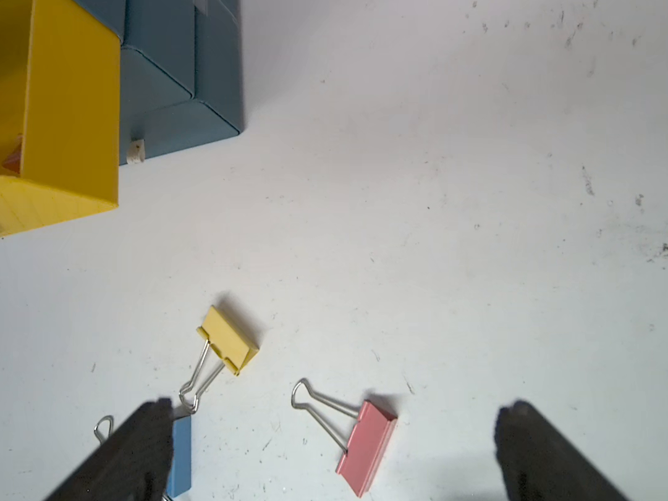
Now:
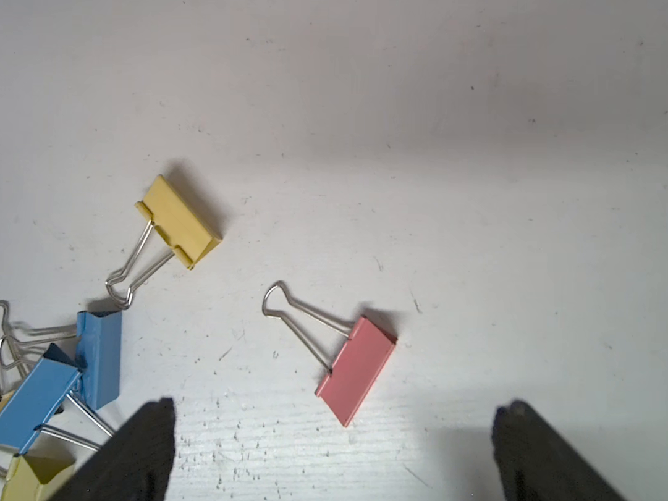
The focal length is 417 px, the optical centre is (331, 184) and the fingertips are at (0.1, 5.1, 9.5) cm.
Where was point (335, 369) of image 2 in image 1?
[350, 449]
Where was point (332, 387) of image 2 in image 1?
[349, 465]
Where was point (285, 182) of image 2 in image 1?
[301, 299]
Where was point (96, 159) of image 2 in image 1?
[170, 298]
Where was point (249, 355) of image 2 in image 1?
[285, 443]
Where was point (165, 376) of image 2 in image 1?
[223, 468]
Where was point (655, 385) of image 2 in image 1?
[622, 441]
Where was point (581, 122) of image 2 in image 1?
[515, 221]
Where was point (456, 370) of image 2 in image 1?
[448, 441]
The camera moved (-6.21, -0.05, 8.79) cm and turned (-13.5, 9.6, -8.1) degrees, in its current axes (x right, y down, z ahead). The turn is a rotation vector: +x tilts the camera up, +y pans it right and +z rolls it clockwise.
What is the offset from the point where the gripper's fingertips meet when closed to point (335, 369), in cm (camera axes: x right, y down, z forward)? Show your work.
Same point in image 1: (350, 449)
Lens distortion: small
With the camera's turn undone = (350, 449) rotated by (13.5, -9.6, 8.1) degrees = (254, 325)
Shift in x = 254 − 335 = -81 px
Pixels from centre = 254 − 331 = -77 px
Depth = (focal length × move right − pixels from centre × move ahead) ÷ shift = (417 × (-6.21) − (-77) × 8.79) ÷ (-81) = (-2589.57 − (-676.83)) ÷ (-81) = -1912.74 ÷ (-81) = 23.6 cm
Right of the camera ≈ 0.2 cm
Down from the camera ≈ 9.8 cm
From the fingertips = (right, down, depth) − fingertips = (0.2, 9.8, 23.6) − (0.1, 5.1, 9.5) = (0.1, 4.7, 14.1) cm
Would the fingertips close on that exact spot? no
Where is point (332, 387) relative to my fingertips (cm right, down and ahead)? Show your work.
Same point in image 1: (349, 465)
Lens distortion: small
With the camera's turn undone = (349, 465) rotated by (13.5, -9.6, 8.1) degrees = (251, 338)
Shift in x = 251 − 332 = -81 px
Pixels from centre = 251 − 331 = -80 px
Depth = (focal length × move right − pixels from centre × move ahead) ÷ shift = (417 × (-6.21) − (-80) × 8.79) ÷ (-81) = (-2589.57 − (-703.2)) ÷ (-81) = -1886.37 ÷ (-81) = 23.3 cm
Right of the camera ≈ 0.1 cm
Down from the camera ≈ 10.6 cm
From the fingertips = (right, down, depth) − fingertips = (0.1, 10.6, 23.3) − (0.1, 5.1, 9.5) = (0.0, 5.5, 13.8) cm
Would the fingertips close on that exact spot? no
